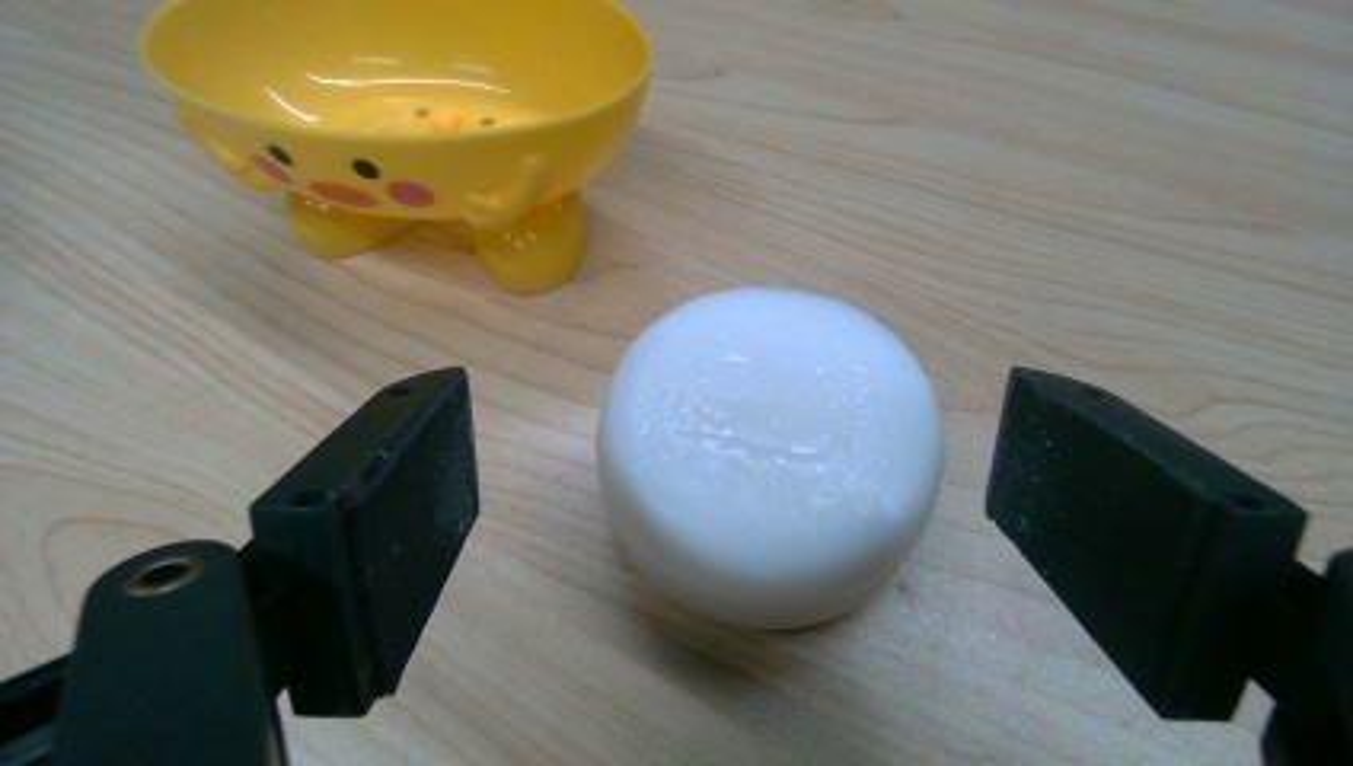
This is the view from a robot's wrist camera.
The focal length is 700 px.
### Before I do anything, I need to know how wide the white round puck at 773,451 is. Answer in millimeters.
61

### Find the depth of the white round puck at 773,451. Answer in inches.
4.8

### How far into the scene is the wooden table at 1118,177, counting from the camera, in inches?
8.3

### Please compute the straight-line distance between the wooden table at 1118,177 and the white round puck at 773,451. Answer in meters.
0.166

